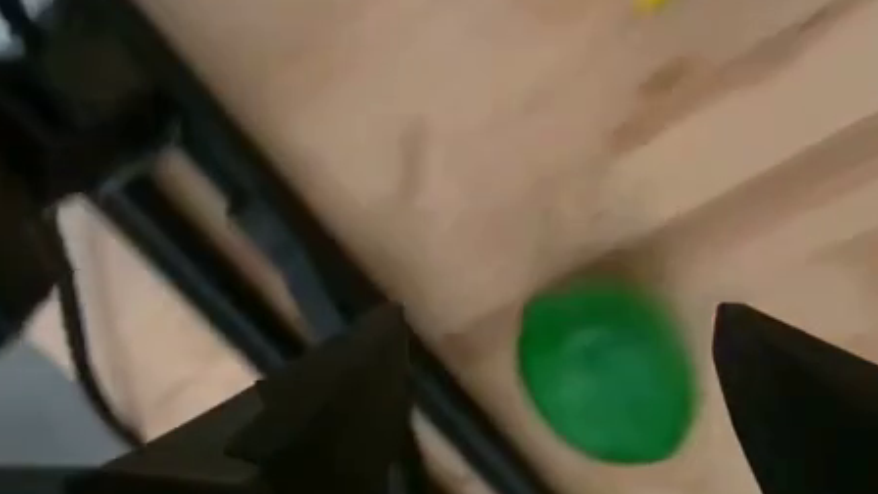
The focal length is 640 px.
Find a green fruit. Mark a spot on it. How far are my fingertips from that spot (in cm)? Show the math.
Where the fingertips would meet: pixel (556, 332), depth ≈ 11.0 cm
Green fruit: pixel (602, 353), depth ≈ 23.6 cm
Ahead = object depth - fingertip depth = 23.6 - 11.0 = 12.6 cm
Right of the fingertips ≈ 2.9 cm
Down from the fingertips ≈ 3.0 cm
Straight-line distance = √(ahead² + right² + down²) = √(12.6² + 2.9² + 3.0²) = 13.3 cm
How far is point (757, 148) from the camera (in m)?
0.253
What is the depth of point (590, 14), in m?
0.236
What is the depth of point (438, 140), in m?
0.265
